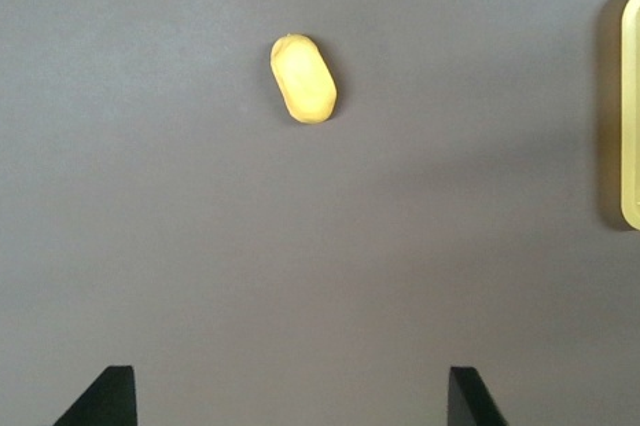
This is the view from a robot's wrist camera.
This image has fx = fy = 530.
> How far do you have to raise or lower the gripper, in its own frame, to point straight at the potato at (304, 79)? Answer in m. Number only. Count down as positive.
-0.150
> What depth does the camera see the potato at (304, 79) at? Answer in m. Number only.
0.527
